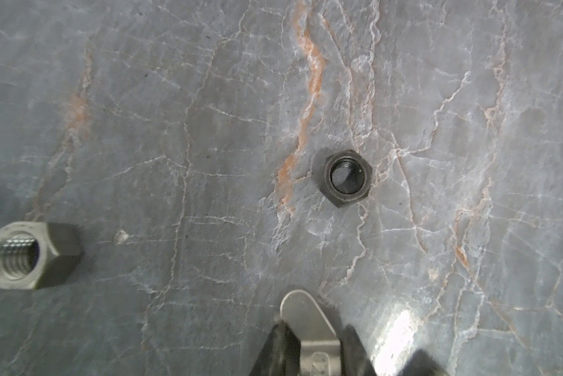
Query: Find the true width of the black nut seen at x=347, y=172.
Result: 20 millimetres
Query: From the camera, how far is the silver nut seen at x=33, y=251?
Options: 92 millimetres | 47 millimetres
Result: 92 millimetres
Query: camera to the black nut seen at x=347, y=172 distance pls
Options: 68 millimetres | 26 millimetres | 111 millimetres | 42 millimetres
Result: 111 millimetres
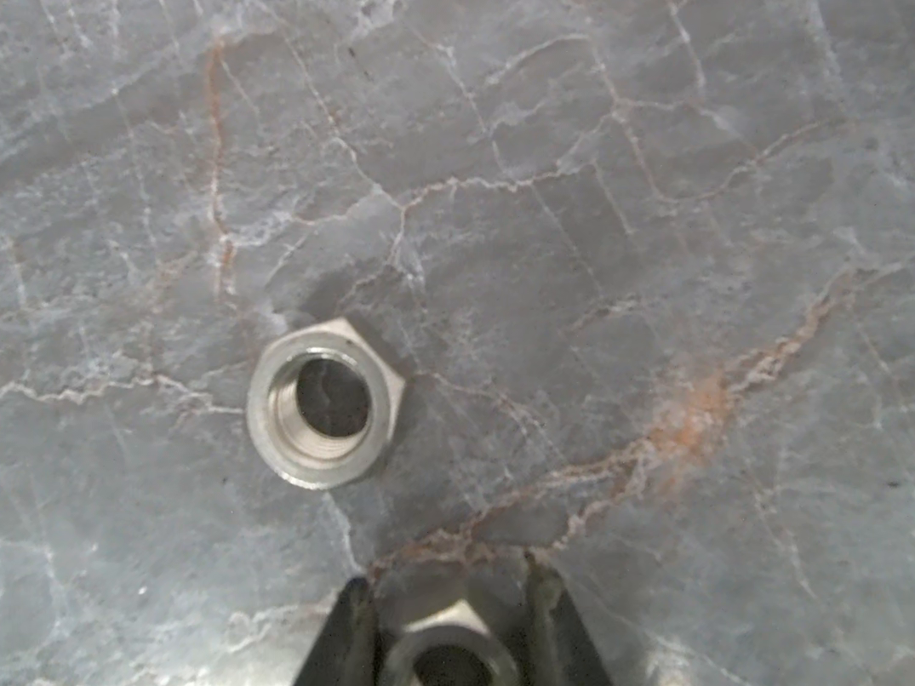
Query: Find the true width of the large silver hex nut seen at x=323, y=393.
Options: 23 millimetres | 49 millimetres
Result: 23 millimetres
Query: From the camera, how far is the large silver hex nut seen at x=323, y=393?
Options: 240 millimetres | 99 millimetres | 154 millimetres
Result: 99 millimetres
